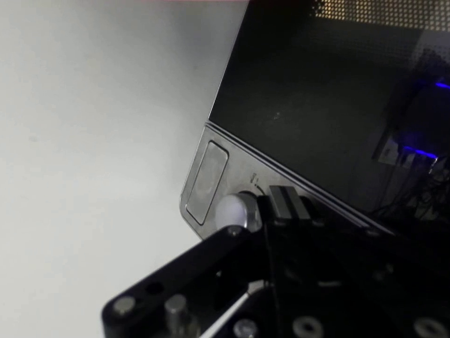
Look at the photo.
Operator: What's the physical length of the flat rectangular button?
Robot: 5.9 cm.
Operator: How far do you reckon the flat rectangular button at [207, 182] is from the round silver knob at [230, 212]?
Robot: 4.6 cm.
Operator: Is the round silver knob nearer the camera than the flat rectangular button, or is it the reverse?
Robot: The round silver knob.
